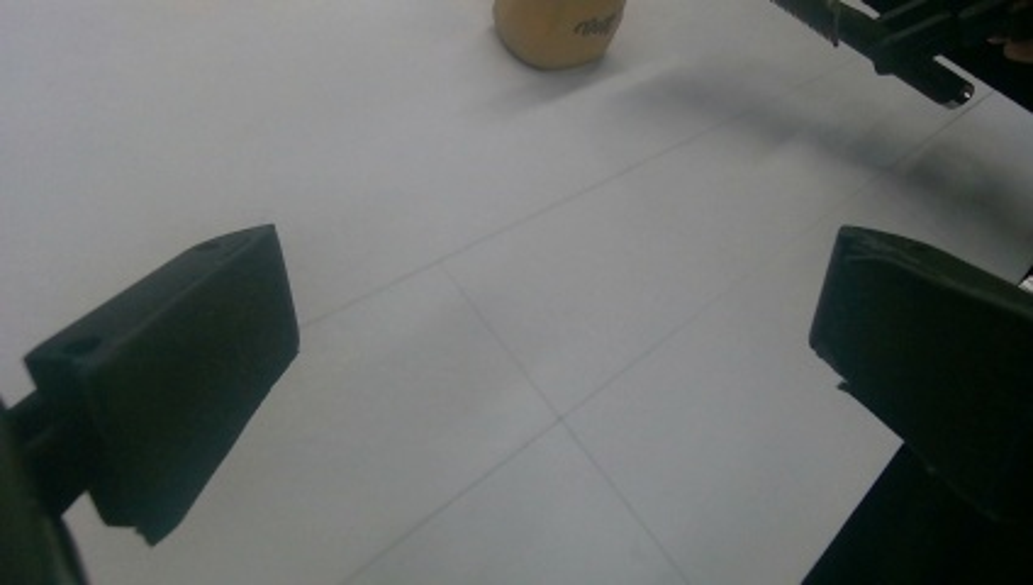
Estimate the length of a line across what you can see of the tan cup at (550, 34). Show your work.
Actual span ≈ 7.3 cm
Edges: (500, 34), (612, 34)
Span in pixels = 612 - 500 = 112 px
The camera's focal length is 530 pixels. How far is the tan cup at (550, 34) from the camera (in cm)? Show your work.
Distance from the camera = focal length * actual span / span in pixels = 530 * 7.3 / 112 = 34.5 cm
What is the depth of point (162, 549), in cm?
16.8
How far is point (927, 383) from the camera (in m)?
0.069
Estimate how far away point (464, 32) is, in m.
0.353
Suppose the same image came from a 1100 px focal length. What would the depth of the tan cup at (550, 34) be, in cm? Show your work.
Distance from the camera = focal length * actual span / span in pixels = 1100 * 7.3 / 112 = 71.7 cm
